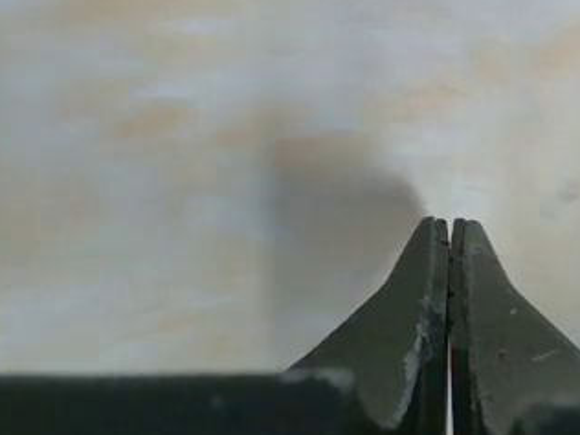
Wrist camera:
Operator: Need depth of the spot at x=390, y=375 from the camera. A rough figure will do. Tell me briefly.
Robot: 80 millimetres, roughly.
Operator: Need depth of the spot at x=305, y=68 from the camera. A rough figure will do. Tell me briefly.
Robot: 145 millimetres, roughly.
Operator: Need depth of the spot at x=89, y=342 from the camera. A rough figure will do. Tell me briefly.
Robot: 150 millimetres, roughly.
Operator: Need depth of the spot at x=241, y=156 from the camera. A rough figure will do. Tell me briefly.
Robot: 147 millimetres, roughly.
Operator: Need depth of the spot at x=479, y=21 from the camera. A rough figure will do. Tell me briefly.
Robot: 150 millimetres, roughly.
